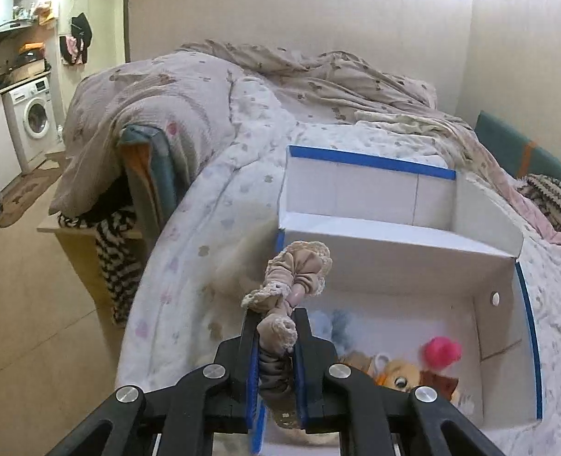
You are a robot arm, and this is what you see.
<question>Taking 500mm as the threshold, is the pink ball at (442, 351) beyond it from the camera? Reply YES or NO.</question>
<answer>NO.</answer>
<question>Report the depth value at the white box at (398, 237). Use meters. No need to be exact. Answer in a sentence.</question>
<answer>Measured from the camera, the white box at (398, 237) is 0.32m away.</answer>
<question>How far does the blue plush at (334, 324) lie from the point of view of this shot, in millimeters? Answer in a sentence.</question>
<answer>In this image, the depth of the blue plush at (334, 324) is roughly 322mm.</answer>
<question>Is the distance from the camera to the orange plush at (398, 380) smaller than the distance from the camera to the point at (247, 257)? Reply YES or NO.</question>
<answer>YES.</answer>
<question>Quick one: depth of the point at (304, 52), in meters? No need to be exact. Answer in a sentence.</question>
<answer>The depth of the point at (304, 52) is 1.39m.</answer>
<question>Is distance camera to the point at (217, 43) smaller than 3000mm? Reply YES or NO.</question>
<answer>YES.</answer>
